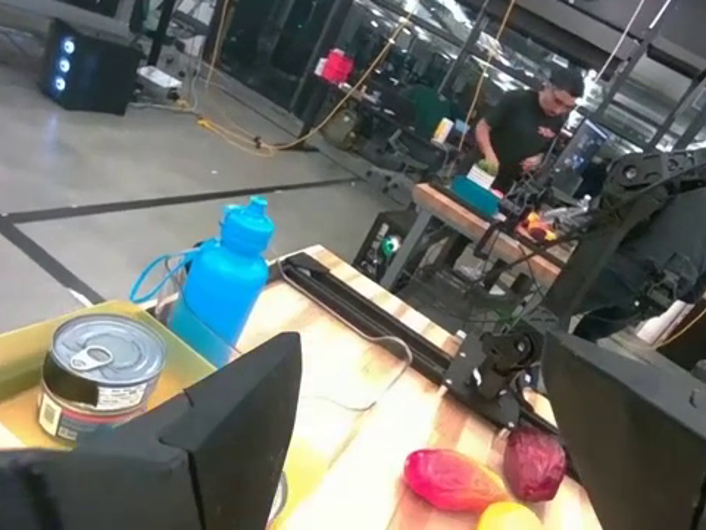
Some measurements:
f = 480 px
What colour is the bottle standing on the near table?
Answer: The bottle is bright blue.
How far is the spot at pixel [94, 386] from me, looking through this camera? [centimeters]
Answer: 37
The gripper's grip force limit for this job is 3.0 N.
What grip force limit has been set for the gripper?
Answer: 3.0 N
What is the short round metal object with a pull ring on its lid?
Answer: It is a sealed tin can with a pull-tab lid.
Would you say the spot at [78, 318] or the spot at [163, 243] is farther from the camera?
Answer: spot at [163, 243]
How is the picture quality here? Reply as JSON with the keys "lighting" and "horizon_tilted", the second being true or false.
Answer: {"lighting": "bright on the near tabletop, darker in the background", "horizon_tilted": true}
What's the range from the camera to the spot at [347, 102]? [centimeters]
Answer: 486
